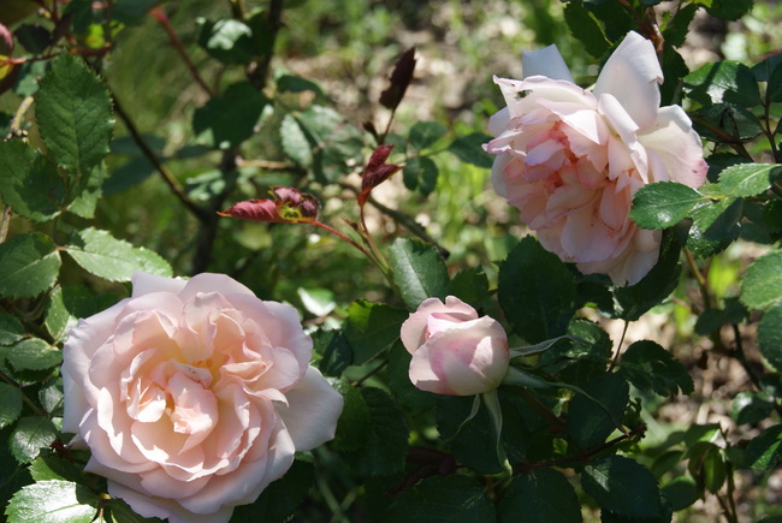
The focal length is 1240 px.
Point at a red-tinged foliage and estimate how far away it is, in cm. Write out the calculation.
Position in the image: (277, 208)
Endpoints: (218, 213), (317, 206)
Size in pixels = √((317 − 218)² + (213 − 206)²) = 99 px
Physical size ≈ 3.6 cm
Depth = focal length × physical size ÷ size in pixels = 1240 × 3.6 ÷ 99 = 45.1 cm
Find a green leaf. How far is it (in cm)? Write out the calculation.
Position in the image: (73, 114)
Endpoints: (65, 53), (83, 174)
Size in pixels = √((83 − 65)² + (174 − 53)²) = 122 px
Physical size ≈ 4.7 cm
Depth = focal length × physical size ÷ size in pixels = 1240 × 4.7 ÷ 122 = 47.8 cm
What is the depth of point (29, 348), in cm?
45.5
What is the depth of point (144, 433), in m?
0.407
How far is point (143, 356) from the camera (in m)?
0.409
